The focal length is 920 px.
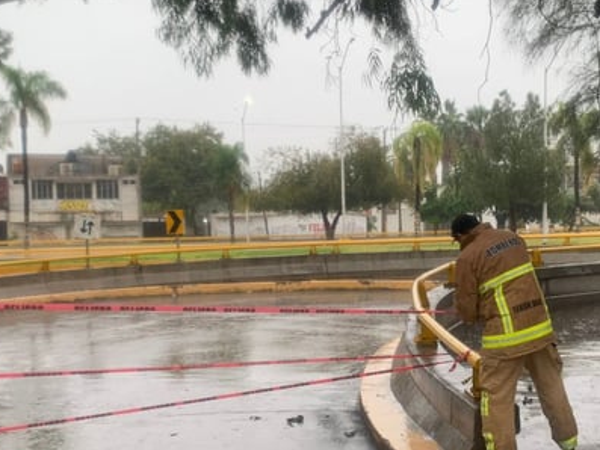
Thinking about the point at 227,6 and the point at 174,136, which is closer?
the point at 227,6

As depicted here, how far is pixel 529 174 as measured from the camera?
133 feet

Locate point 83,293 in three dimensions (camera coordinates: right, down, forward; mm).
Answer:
(-4748, 1544, 20783)

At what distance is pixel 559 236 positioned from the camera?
3420 centimetres

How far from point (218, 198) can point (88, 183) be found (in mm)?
14197

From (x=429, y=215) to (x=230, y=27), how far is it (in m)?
56.7

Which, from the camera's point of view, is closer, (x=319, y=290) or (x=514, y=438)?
(x=514, y=438)

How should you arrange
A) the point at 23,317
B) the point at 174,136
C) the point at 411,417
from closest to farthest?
the point at 411,417
the point at 23,317
the point at 174,136

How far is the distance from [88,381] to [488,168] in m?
33.1

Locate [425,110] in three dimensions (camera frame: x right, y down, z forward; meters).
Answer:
(1.03, -0.92, 7.58)

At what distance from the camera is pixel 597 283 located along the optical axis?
17.3 metres

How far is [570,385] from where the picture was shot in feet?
26.7

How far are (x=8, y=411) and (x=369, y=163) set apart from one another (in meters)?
50.1

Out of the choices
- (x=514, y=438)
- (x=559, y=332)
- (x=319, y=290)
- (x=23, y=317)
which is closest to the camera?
(x=514, y=438)

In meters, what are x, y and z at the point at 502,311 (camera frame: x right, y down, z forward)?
(1.20, 0.51, 5.37)

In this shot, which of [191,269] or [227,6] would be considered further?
[191,269]

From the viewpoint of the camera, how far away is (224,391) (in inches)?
353

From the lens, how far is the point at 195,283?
915 inches

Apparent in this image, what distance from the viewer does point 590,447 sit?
5826mm

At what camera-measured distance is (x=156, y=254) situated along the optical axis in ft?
97.8

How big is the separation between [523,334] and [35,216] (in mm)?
77899

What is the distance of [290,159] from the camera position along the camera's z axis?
196ft

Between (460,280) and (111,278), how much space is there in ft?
57.0
